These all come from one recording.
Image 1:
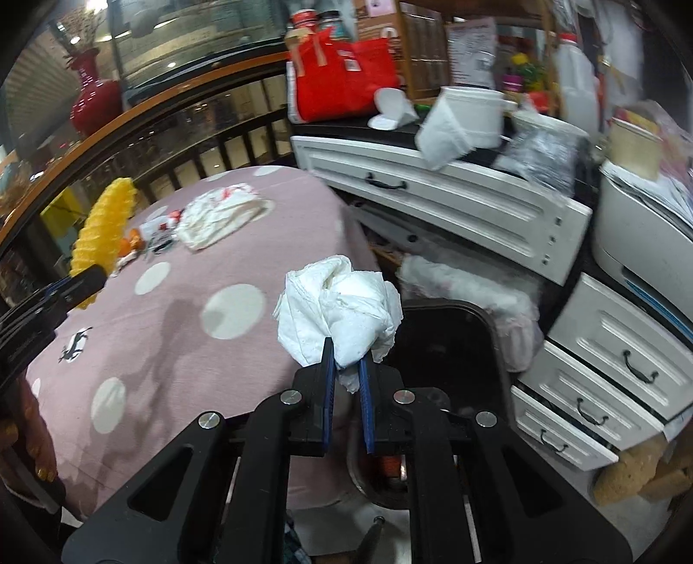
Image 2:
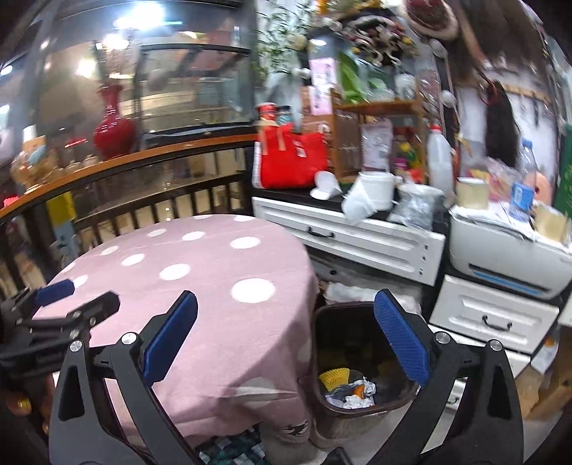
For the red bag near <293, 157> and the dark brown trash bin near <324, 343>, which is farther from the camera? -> the red bag
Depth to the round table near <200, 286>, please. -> 36.0 cm
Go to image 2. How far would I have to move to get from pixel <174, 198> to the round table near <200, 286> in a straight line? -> 111.1 cm
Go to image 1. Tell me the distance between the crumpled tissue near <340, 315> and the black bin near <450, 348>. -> 38.9 cm
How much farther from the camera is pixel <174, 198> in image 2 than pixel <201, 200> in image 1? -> 91.7 cm
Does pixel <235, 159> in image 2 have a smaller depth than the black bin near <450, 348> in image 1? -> no
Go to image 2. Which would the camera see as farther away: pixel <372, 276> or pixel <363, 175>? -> pixel <372, 276>
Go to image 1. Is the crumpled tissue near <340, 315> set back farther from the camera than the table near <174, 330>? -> no
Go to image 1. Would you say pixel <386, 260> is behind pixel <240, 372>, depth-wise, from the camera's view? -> yes
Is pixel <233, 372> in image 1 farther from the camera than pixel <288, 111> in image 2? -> no
